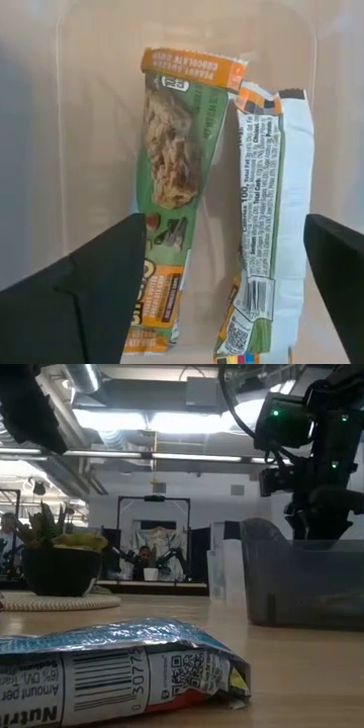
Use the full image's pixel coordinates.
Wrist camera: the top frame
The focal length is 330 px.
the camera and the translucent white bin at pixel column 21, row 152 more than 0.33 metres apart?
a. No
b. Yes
a.
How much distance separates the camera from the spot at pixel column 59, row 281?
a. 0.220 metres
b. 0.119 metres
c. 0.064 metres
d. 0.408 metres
c.
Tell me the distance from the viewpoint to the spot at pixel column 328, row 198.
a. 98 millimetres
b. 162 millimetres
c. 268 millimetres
b.
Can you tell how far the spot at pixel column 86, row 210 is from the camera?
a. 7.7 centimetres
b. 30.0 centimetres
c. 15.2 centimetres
c.
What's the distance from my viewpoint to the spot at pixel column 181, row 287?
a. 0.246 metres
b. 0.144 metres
b.
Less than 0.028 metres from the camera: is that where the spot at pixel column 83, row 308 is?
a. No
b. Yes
a.
